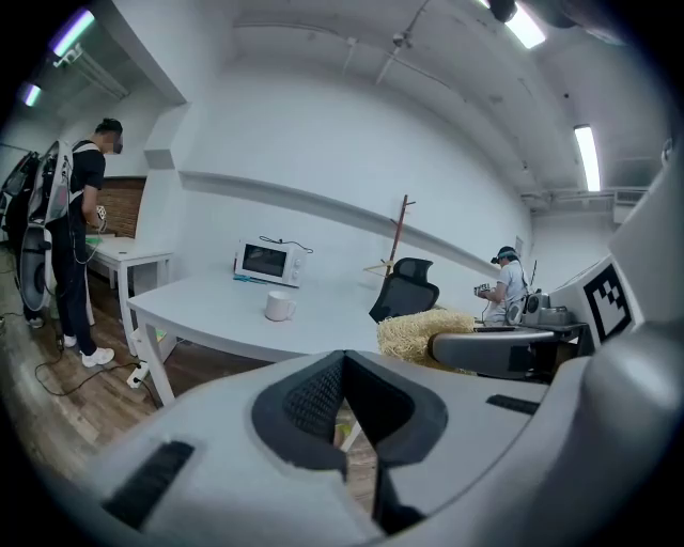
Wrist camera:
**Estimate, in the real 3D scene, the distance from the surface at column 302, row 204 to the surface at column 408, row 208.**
roughly 100.0 cm

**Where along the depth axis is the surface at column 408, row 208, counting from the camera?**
roughly 143.9 cm

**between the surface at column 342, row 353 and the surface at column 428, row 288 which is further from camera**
the surface at column 428, row 288

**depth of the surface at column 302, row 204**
roughly 136.7 cm

